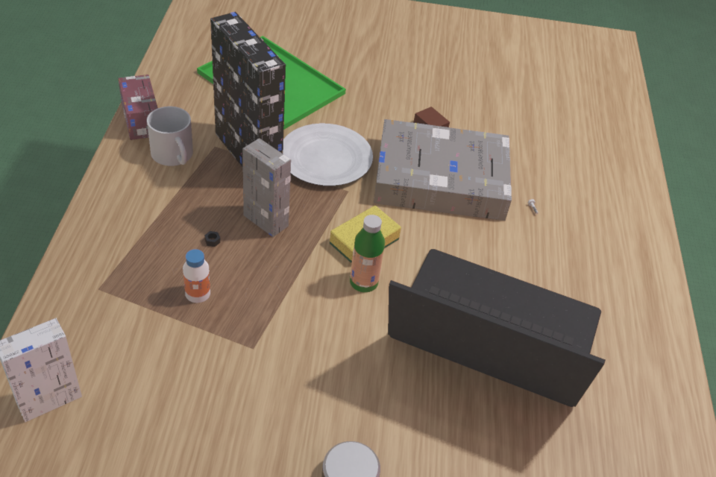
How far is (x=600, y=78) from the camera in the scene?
203.6cm

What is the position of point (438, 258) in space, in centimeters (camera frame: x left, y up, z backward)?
(-15.0, -3.7, -156.9)

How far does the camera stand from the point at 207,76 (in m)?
1.887

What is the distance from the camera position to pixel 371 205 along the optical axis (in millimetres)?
1667

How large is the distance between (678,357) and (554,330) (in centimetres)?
22.0

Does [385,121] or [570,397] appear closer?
[570,397]

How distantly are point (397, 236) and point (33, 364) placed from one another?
68.7 centimetres

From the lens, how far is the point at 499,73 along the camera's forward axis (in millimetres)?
2014

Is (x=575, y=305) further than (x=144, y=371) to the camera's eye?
Yes

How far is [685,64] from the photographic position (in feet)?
12.269

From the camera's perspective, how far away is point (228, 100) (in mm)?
1640

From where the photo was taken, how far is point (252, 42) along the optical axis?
1.527m

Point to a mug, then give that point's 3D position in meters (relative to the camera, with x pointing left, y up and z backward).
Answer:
(173,142), at (0.360, 0.187, -1.653)

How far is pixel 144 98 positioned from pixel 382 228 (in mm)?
570

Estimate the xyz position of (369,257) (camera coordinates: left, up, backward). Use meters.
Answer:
(-0.020, -0.032, -1.444)

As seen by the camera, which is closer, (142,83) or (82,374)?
(82,374)

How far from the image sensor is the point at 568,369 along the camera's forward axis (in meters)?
1.261

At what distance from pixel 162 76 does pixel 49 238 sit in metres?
1.060
